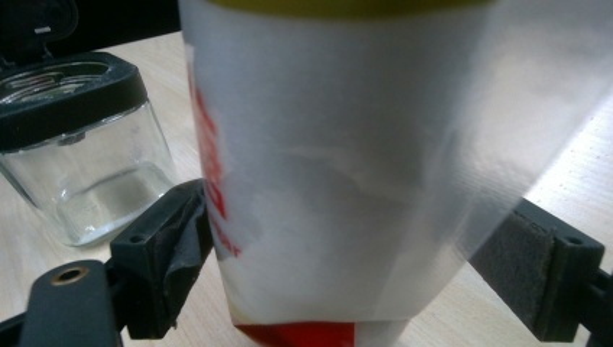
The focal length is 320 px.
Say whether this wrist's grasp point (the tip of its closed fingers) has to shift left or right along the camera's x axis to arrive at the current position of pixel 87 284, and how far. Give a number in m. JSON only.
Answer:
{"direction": "left", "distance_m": 0.049}

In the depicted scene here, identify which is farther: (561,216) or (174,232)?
(561,216)

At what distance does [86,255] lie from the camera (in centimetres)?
17.4

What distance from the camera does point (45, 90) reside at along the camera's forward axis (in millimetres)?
169

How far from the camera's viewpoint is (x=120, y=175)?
0.552 feet

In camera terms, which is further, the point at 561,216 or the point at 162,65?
the point at 162,65

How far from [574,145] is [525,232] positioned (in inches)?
8.98

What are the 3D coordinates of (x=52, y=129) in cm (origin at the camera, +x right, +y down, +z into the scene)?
(-11.1, -1.9, 13.7)

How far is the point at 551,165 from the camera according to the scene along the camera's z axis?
0.22 metres

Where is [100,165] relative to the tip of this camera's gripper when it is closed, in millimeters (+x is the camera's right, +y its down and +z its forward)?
(-113, -11, 47)

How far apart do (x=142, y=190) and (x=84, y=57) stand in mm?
86

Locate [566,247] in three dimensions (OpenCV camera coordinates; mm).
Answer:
(51, 15, 62)

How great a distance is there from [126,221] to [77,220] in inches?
0.96

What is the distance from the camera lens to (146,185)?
0.594 ft

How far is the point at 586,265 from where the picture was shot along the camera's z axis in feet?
0.20

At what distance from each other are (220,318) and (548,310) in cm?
12.4

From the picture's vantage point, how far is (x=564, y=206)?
0.615 ft

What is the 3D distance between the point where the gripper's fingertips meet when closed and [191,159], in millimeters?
164

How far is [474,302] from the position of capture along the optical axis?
0.14m

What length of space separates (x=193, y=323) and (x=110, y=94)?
4.40 inches

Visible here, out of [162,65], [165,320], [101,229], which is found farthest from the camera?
[162,65]

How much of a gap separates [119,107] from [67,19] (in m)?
0.09

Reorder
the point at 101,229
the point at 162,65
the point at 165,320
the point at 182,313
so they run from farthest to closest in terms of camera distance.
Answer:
the point at 162,65
the point at 101,229
the point at 182,313
the point at 165,320

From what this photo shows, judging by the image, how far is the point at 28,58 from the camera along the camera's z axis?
18.2cm

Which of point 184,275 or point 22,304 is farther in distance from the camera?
point 22,304

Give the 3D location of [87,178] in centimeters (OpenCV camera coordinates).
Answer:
(-11.1, 0.3, 15.8)

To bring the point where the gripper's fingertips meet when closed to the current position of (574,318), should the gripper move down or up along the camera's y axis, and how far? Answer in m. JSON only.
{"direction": "down", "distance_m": 0.024}
